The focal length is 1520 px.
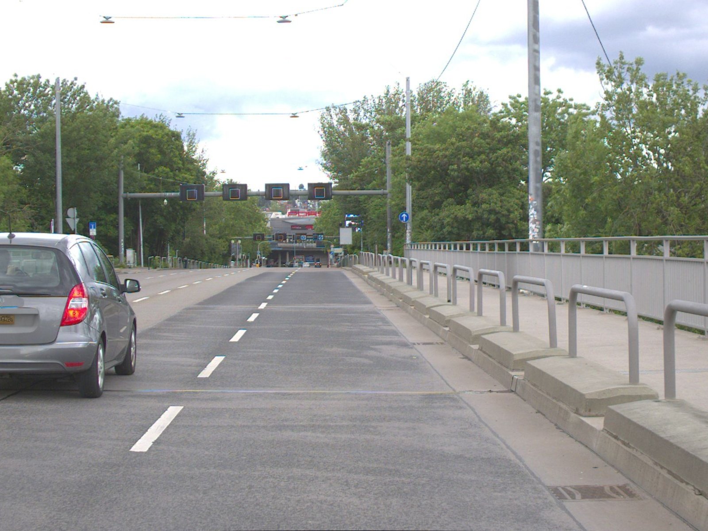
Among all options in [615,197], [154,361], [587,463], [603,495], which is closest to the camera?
[603,495]

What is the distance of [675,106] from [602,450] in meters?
26.8

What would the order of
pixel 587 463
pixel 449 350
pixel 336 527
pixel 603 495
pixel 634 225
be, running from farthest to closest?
pixel 634 225
pixel 449 350
pixel 587 463
pixel 603 495
pixel 336 527

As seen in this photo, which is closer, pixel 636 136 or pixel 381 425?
pixel 381 425

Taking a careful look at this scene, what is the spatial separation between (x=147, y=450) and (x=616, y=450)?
330 cm

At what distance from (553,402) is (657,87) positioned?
24849 mm

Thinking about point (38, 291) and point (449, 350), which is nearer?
point (38, 291)

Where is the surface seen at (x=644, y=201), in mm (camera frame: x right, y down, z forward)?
(6918, -1515, 36244)

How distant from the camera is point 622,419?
413 inches

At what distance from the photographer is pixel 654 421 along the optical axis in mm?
9913

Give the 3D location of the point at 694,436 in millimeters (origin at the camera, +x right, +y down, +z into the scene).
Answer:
(2042, 1018, 9116)

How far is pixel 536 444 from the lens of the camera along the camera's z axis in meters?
11.4

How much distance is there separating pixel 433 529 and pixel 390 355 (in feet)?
39.9

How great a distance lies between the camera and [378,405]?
1403 centimetres

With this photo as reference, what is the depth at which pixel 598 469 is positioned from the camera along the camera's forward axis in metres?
10.2

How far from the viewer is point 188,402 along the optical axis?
1431 centimetres

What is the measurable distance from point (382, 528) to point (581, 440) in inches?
160

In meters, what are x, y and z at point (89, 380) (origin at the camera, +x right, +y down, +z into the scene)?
(-2.34, 1.01, 13.39)

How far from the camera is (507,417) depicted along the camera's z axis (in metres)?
13.2

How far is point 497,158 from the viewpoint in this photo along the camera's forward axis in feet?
256

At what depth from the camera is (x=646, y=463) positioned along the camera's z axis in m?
9.49

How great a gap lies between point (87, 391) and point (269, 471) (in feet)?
12.9

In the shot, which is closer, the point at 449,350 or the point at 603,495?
the point at 603,495
